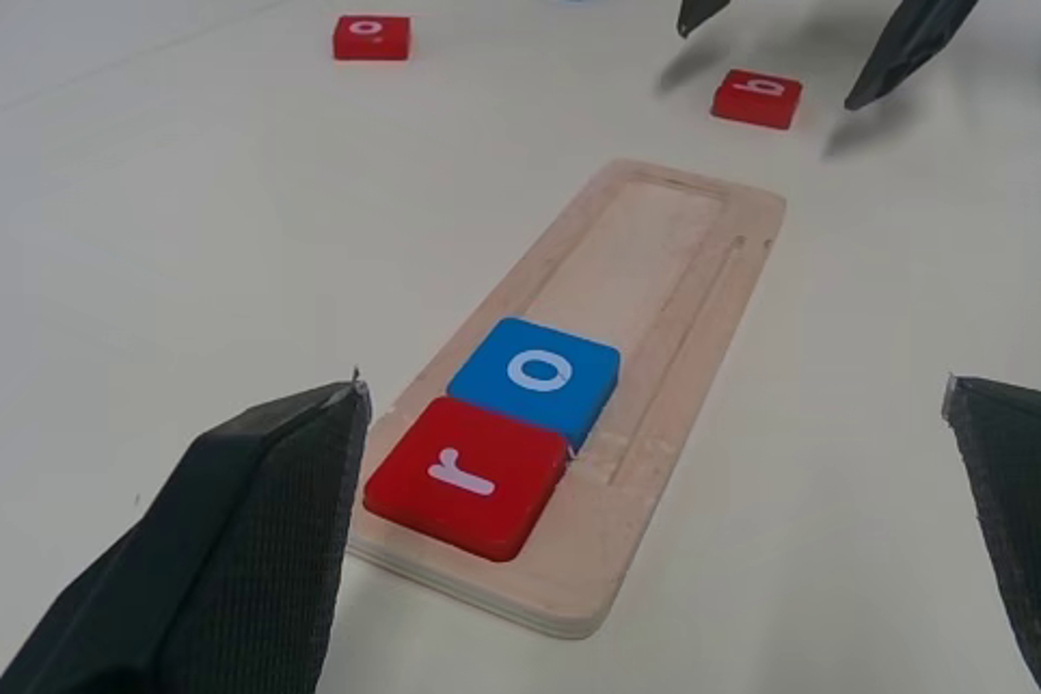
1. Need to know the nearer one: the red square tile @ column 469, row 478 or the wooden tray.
The red square tile.
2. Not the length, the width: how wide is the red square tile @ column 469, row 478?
33 mm.
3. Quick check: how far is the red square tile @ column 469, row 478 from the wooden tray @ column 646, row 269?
96 mm.
